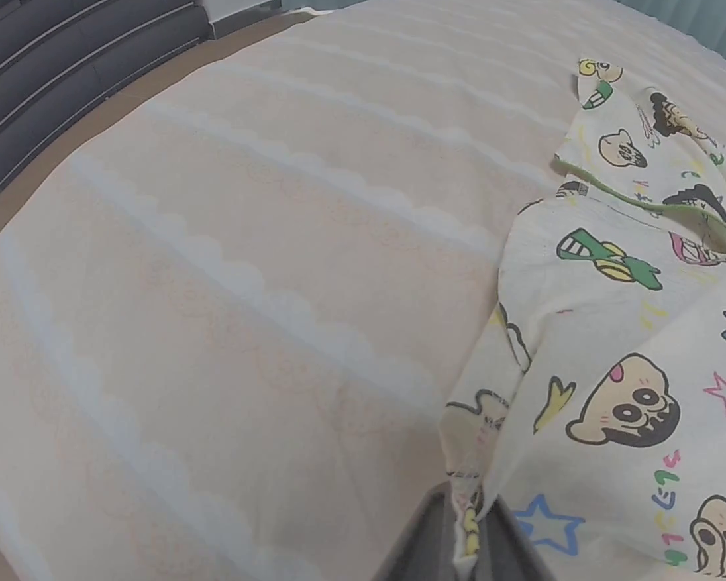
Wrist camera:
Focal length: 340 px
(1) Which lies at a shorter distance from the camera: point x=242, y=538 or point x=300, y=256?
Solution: Point x=242, y=538.
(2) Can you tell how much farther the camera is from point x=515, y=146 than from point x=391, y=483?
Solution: 9.6 cm.
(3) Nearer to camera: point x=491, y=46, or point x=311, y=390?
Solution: Point x=311, y=390.
